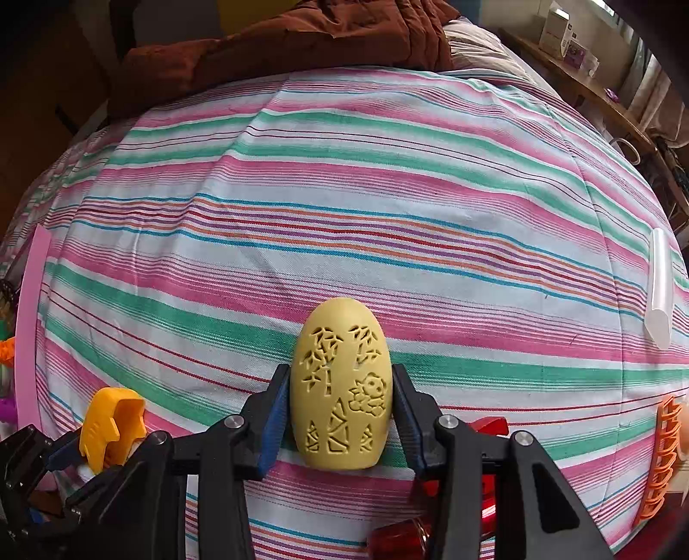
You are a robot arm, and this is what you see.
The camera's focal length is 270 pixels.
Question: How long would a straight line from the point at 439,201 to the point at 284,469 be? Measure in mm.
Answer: About 175 mm

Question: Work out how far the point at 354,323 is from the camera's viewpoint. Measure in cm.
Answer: About 10.6 cm

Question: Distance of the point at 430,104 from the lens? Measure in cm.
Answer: About 18.6 cm

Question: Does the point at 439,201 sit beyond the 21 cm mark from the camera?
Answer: No

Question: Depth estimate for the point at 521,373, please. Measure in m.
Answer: About 0.115 m

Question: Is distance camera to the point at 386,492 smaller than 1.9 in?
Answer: No

